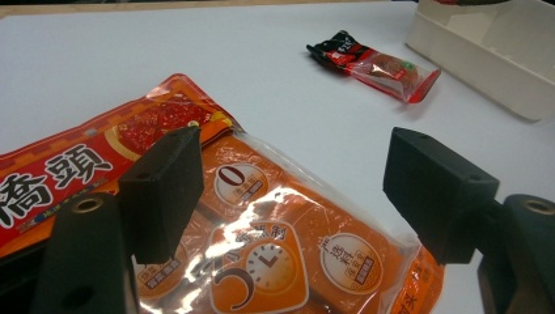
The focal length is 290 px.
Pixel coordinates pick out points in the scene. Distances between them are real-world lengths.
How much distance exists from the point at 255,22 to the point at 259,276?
36.6cm

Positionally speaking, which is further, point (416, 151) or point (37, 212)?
point (37, 212)

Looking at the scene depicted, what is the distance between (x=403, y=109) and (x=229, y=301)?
0.28m

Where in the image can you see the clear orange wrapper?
(288, 241)

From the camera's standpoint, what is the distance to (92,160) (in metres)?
0.19

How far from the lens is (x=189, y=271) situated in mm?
140

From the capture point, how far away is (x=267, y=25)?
407 millimetres

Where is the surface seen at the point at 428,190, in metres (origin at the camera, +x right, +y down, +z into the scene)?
(0.045, 0.010, 0.085)

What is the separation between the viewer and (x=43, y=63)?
10.30 inches

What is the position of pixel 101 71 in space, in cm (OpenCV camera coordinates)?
(-16.8, -8.2, 26.9)

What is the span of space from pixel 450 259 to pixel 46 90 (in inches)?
11.89

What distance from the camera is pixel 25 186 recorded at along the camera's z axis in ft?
0.55

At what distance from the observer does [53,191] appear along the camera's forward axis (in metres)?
0.17

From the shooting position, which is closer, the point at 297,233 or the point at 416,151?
the point at 416,151

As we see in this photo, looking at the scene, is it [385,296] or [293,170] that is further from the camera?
[293,170]

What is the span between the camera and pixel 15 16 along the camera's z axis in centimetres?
30.9

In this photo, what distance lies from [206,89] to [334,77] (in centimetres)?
15.2

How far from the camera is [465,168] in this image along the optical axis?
3.08 inches
